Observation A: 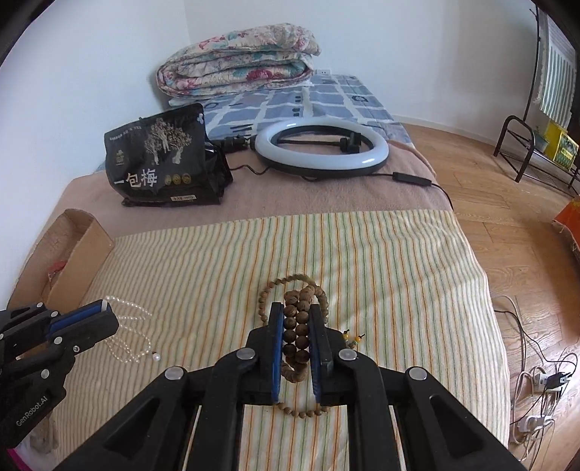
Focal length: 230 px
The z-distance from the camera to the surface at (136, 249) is 29cm.
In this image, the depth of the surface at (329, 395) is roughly 6cm.
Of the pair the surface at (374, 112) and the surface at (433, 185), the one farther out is the surface at (374, 112).
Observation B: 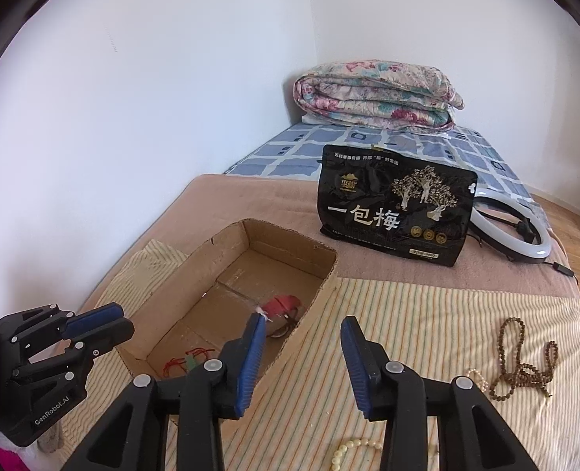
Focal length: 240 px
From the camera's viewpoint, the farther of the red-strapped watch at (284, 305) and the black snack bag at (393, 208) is the black snack bag.
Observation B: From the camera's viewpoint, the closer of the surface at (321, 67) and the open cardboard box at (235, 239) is the open cardboard box at (235, 239).
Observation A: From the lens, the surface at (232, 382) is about 6cm away.
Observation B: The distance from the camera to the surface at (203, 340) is 27cm.
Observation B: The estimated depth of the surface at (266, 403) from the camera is 21cm.
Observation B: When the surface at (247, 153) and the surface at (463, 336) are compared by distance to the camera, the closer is the surface at (463, 336).
